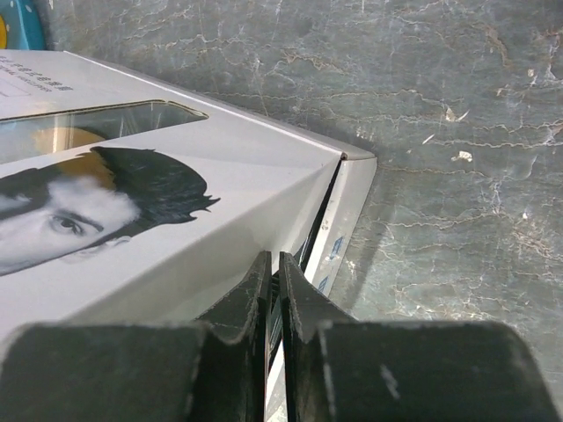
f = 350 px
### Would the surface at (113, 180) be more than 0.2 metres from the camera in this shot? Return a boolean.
false

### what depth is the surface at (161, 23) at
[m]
0.304 metres

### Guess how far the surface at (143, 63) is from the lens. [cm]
32.4 centimetres

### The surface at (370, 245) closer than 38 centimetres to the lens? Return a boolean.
true

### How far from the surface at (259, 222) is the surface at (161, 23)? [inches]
10.4 inches

